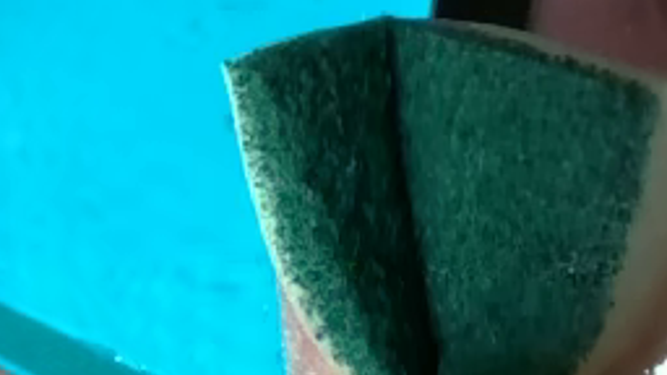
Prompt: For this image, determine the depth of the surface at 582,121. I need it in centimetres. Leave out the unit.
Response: 8.3

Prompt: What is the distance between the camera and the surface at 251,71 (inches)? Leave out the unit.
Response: 3.6

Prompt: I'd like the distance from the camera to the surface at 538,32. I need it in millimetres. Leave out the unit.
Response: 189

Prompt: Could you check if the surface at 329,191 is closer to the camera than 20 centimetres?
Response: yes

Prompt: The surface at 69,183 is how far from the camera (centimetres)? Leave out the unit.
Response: 30.7

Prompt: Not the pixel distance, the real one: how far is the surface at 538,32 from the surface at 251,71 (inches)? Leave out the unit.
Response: 4.6

